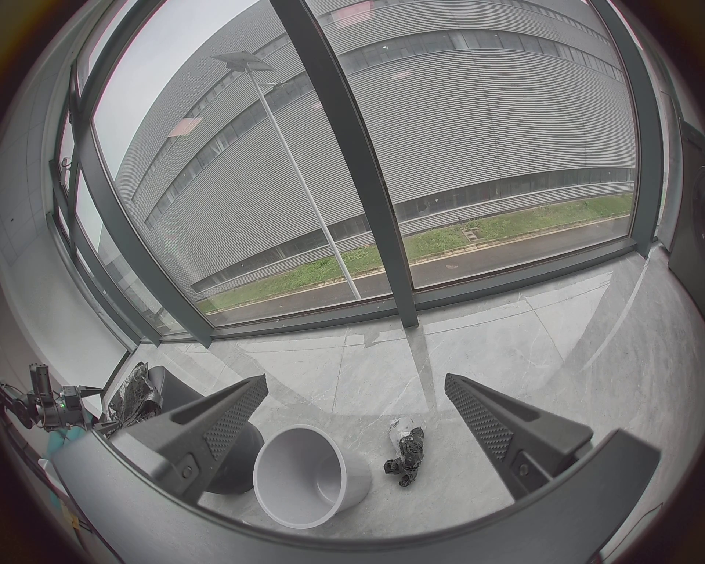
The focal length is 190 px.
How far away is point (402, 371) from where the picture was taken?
0.614 meters

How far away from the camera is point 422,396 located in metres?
0.521

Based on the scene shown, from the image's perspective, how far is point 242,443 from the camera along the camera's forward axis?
0.437 meters

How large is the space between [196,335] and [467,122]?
1895mm

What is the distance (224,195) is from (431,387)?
103.0 centimetres

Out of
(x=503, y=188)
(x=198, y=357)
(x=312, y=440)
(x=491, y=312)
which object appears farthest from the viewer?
(x=198, y=357)

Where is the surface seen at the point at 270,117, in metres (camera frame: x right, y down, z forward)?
(-0.257, -0.523, 0.455)

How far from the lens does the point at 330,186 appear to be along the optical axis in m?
0.589

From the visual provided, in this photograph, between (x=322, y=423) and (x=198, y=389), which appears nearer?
(x=322, y=423)

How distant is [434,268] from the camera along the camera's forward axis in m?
0.735

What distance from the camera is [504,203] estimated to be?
52.5 cm

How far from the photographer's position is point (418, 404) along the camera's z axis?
0.506 meters

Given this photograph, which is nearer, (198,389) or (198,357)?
(198,389)

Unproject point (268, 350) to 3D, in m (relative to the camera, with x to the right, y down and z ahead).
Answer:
(-0.454, 0.369, 0.956)

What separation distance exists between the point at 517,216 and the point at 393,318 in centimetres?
65.0

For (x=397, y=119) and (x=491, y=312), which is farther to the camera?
(x=491, y=312)

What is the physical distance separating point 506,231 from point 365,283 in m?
0.618

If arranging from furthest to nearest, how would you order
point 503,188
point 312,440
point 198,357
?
point 198,357 > point 503,188 > point 312,440

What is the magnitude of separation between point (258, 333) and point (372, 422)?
2.826 feet

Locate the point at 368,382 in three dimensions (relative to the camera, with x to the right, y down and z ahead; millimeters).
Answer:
(61, 356, 631)

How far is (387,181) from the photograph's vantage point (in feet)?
1.814

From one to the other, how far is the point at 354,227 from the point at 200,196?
0.681 metres

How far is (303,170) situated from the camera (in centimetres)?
56.2
